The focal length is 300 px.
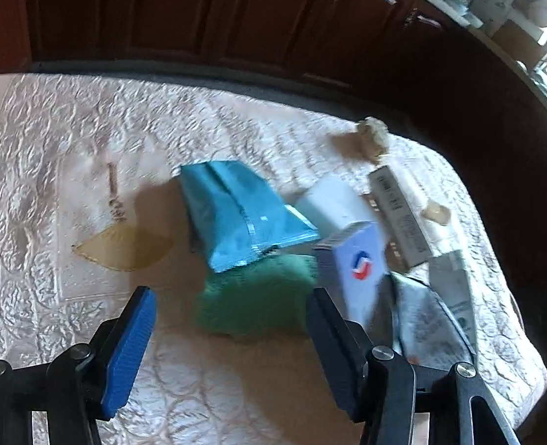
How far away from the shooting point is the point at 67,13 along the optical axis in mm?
751

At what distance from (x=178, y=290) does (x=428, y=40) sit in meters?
1.67

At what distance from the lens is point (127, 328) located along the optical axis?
0.08 metres

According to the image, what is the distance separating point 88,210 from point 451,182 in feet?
1.67

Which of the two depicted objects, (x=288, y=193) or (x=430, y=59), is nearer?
(x=288, y=193)

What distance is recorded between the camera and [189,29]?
1.01 meters

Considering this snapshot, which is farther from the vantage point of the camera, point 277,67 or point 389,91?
point 389,91

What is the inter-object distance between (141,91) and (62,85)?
0.10 m

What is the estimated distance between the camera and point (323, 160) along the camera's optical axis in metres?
0.34

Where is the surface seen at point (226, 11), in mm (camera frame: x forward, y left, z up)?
(976, 153, 827)

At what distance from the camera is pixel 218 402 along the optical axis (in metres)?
0.17

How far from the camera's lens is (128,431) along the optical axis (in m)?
0.14

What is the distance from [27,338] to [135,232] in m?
0.12

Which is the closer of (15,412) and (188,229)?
(15,412)

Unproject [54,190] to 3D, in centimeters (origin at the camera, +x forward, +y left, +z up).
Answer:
(20.5, 18.1, 2.7)

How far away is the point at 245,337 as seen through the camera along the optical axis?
20.4 centimetres

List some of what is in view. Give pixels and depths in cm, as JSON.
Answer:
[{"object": "red-and-blue logo", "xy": [358, 274], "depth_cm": 17.6}, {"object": "green crumpled wrapper", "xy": [254, 298], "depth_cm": 19.0}, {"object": "grey printed packet", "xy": [427, 328], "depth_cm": 17.8}, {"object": "crumpled paper ball", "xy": [372, 136], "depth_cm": 35.5}, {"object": "narrow white carton", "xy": [400, 212], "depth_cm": 27.6}, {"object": "tan leaf-shaped motif", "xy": [126, 249], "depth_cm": 20.6}]

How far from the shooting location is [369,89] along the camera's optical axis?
1.47 metres
